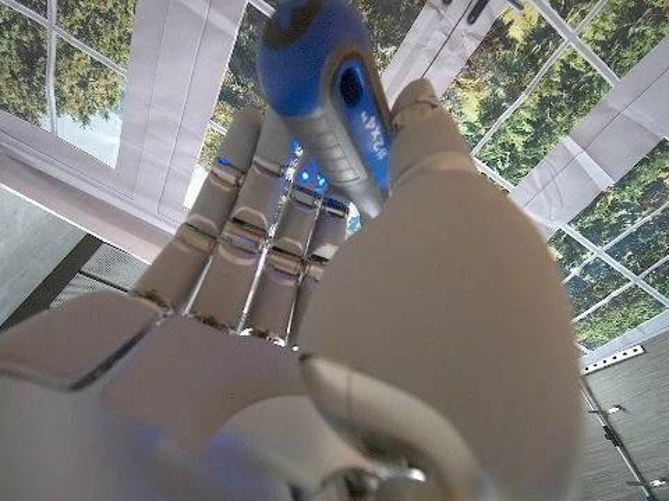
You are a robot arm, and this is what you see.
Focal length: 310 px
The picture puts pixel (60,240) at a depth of 118 cm.
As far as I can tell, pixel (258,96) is 54 cm from the camera.
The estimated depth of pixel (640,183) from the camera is 65 cm.
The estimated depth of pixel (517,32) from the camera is 50 cm.
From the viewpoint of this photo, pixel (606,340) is 88 cm away.
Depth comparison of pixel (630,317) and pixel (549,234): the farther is pixel (630,317).
